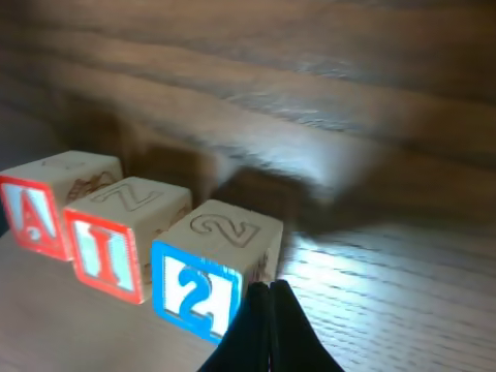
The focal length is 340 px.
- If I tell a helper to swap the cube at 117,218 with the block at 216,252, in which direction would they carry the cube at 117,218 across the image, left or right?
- right
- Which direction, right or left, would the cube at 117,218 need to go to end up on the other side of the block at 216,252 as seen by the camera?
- right
